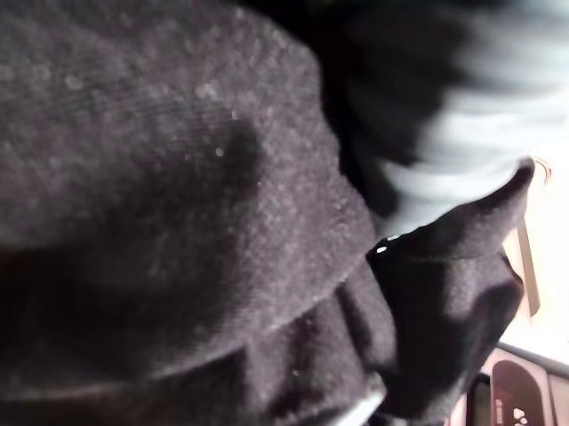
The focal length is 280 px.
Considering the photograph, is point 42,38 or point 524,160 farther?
point 524,160

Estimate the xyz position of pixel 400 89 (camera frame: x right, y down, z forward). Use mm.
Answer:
(22, -28, 56)

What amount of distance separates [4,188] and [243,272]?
0.043 metres

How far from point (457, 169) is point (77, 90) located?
0.077 meters

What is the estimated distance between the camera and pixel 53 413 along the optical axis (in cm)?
5.2

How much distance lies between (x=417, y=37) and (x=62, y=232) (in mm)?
73

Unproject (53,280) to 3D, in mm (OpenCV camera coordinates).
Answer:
(-46, 10, 54)

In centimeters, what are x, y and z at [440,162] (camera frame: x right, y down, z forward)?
(3.3, -1.5, 6.2)

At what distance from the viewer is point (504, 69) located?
0.047 m

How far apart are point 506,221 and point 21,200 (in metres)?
0.119

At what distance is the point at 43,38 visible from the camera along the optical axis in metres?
0.043

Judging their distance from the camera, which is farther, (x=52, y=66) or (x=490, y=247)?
(x=490, y=247)

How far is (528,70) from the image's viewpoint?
0.153 feet

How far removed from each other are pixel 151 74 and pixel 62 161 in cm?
2.2

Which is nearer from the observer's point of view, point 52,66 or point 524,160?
point 52,66

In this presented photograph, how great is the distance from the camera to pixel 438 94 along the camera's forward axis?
0.052m

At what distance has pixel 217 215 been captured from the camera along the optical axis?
0.055 metres

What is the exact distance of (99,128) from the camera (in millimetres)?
49

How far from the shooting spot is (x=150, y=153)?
0.174 ft

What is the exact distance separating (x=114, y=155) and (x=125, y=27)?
0.070 ft

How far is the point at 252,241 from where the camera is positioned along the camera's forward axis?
55 millimetres
